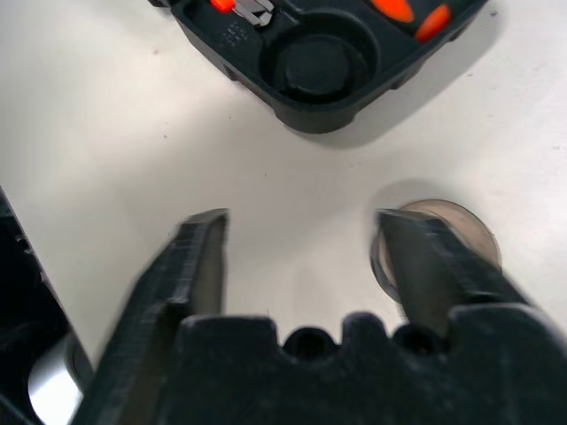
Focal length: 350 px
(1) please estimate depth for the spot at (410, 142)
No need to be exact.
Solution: approx. 17 cm
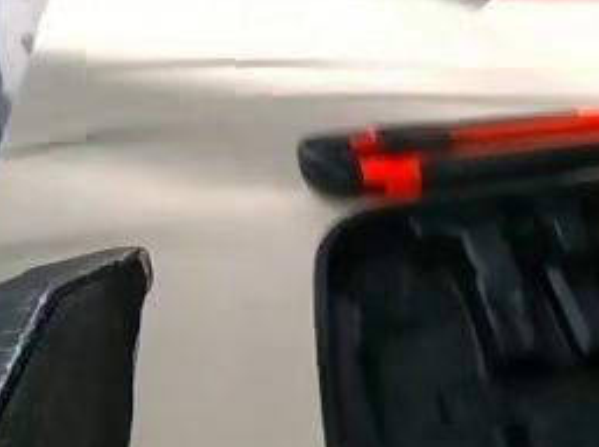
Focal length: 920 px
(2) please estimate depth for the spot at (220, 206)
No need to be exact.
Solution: approx. 35 cm
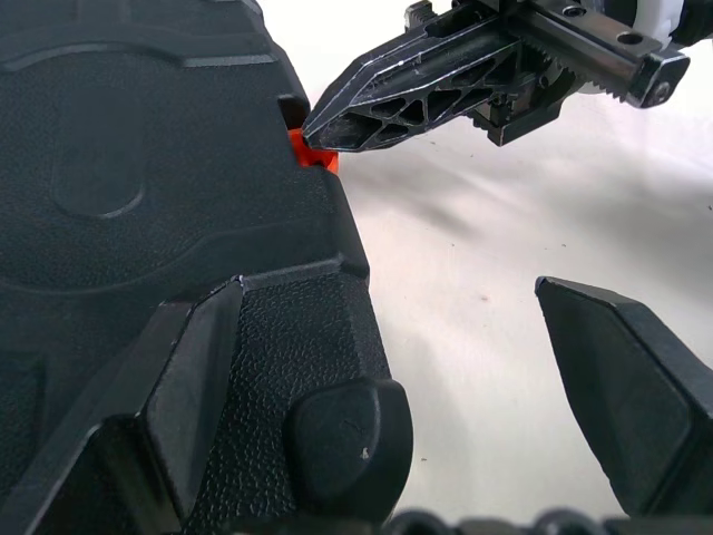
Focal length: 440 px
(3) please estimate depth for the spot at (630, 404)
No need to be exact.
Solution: approx. 7 cm
